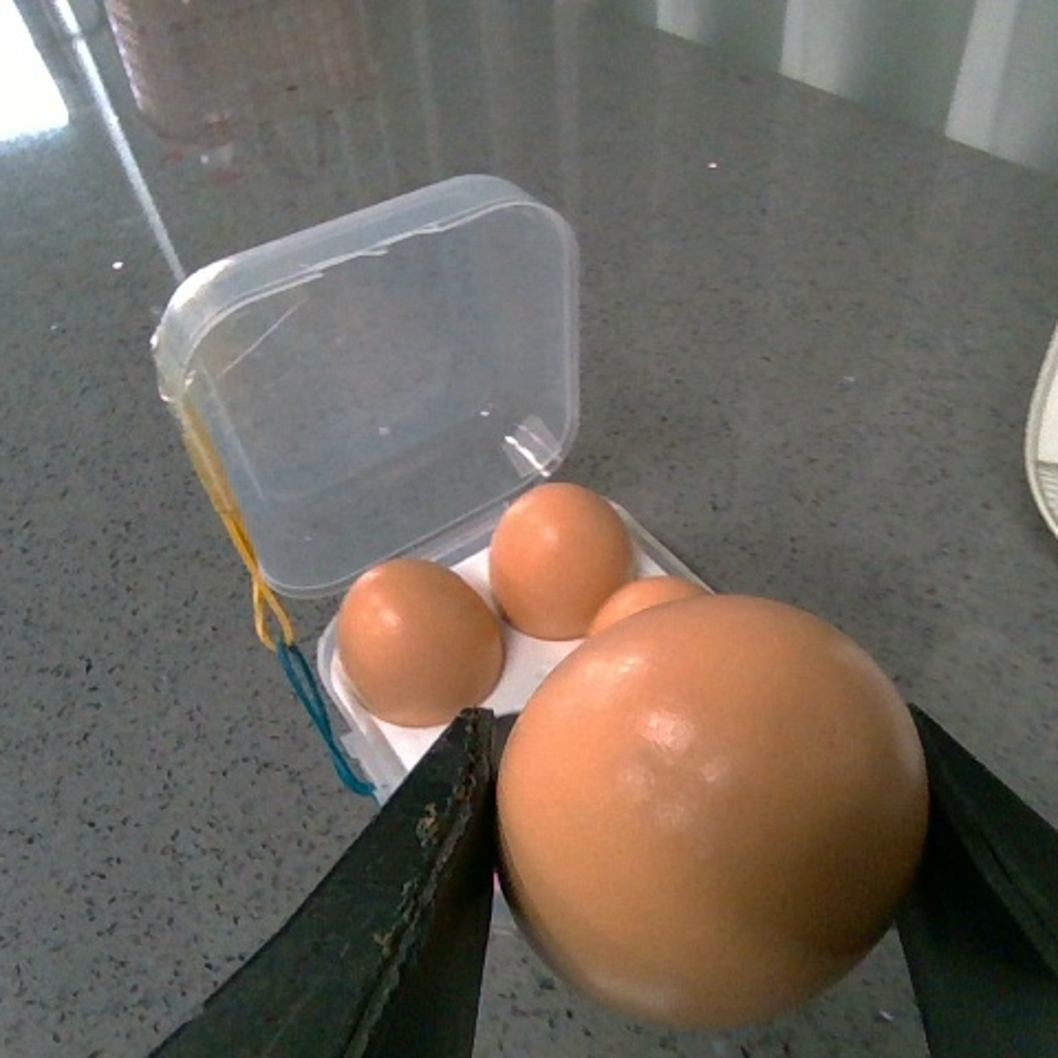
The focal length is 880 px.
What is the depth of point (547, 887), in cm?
7.8
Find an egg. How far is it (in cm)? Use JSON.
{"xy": [713, 803], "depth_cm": 7.4}
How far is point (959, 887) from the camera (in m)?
0.076
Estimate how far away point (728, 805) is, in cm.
7.4
